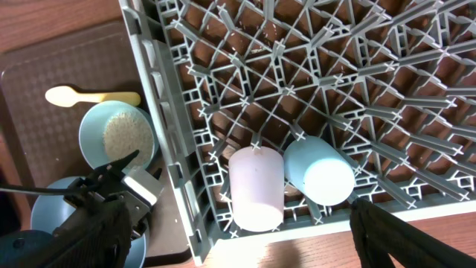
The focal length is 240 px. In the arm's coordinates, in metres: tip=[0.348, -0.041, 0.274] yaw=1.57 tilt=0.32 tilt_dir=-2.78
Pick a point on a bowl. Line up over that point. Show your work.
Bowl: at (106, 109)
Spot straight below the gripper: (255, 140)
Offset right in the picture: about -0.225 m
Offset up in the picture: about 0.034 m
Picture right, in the arm's axes = (cos(yaw), sin(yaw)) = (cos(1.57), sin(1.57)) = (0.001, 1.000)
Picture up, in the arm's axes = (-sin(yaw), cos(yaw)) = (-1.000, 0.001)
Move = offset right * picture right + offset up * picture up = -0.225 * (0.001, 1.000) + 0.034 * (-1.000, 0.001) = (-0.034, -0.225) m
Target = tip + move = (0.348, -0.041) + (-0.034, -0.225) = (0.314, -0.266) m
Distance to move = sqrt((-0.034)^2 + (-0.225)^2) = 0.228 m
Lined up before moving (within 0.02 m)? 0.228 >= 0.02, so no
